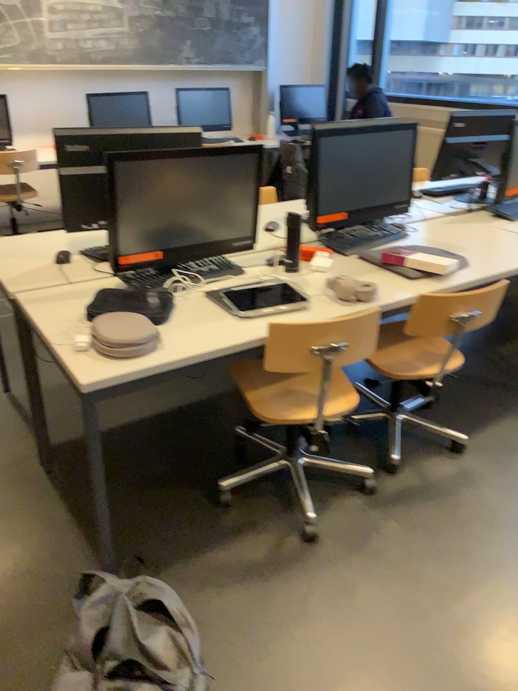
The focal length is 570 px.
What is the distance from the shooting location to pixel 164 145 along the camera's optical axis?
2107 mm

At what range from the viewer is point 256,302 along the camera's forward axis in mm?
1855

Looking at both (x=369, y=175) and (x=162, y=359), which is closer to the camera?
(x=162, y=359)

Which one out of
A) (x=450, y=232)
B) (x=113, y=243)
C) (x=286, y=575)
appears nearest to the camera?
(x=286, y=575)

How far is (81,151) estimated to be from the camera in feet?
6.91

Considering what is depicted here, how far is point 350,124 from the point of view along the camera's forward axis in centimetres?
239

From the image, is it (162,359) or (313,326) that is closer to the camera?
(162,359)

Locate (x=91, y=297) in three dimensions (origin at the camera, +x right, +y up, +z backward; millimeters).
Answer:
(-540, 133, -1861)

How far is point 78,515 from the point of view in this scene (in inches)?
78.5

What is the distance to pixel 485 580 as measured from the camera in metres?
1.79

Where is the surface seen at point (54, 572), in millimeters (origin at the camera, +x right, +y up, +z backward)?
(-631, -724, -1772)

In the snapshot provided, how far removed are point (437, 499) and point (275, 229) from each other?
4.18ft

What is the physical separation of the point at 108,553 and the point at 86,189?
1299mm

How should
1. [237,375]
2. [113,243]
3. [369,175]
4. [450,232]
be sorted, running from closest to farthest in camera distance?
[113,243], [237,375], [369,175], [450,232]

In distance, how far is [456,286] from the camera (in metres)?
1.99

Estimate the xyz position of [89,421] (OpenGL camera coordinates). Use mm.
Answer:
(-475, -234, -1610)

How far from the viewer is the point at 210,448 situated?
92.5 inches

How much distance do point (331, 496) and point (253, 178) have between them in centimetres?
122

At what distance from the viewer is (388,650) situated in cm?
157

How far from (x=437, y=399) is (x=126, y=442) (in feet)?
4.81

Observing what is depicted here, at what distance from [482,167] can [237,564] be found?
2.45 meters

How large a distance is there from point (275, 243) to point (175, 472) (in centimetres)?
103
